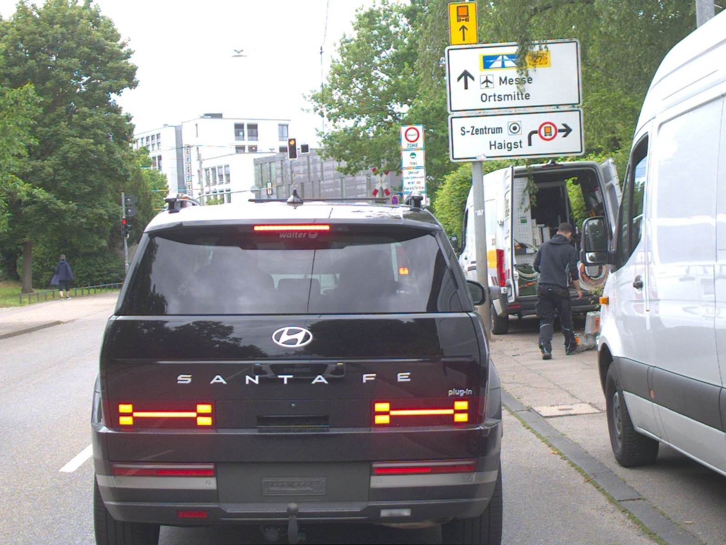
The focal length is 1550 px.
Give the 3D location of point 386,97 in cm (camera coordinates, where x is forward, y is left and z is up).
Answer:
(6401, -96, 716)

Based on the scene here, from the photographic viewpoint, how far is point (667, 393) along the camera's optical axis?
8.71 meters

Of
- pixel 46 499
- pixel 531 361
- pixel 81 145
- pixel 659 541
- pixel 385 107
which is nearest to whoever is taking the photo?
pixel 659 541

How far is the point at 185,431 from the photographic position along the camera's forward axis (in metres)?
6.48

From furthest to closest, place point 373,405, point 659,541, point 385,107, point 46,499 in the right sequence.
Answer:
1. point 385,107
2. point 46,499
3. point 659,541
4. point 373,405

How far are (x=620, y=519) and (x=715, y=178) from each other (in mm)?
2253

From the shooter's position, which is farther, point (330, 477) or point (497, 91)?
point (497, 91)

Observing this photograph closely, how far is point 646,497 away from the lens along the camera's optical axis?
30.1 feet

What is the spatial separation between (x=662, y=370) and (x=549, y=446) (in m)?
3.04

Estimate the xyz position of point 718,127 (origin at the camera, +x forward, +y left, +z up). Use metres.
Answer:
(7.39, -1.69, 0.68)

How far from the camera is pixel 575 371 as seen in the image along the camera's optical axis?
1759cm

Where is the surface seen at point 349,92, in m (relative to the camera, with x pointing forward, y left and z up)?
(65.22, 0.56, 7.51)

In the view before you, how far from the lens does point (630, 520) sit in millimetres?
8675

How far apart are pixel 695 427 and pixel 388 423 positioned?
2309mm

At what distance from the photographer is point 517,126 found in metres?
23.3

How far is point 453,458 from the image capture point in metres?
6.50

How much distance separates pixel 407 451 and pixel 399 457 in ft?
0.38

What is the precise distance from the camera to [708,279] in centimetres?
754

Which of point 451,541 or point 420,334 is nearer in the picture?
point 420,334

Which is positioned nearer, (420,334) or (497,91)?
(420,334)

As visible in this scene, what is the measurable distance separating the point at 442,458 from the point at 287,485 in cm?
65

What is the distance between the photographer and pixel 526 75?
915 inches

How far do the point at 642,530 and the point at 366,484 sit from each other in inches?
101
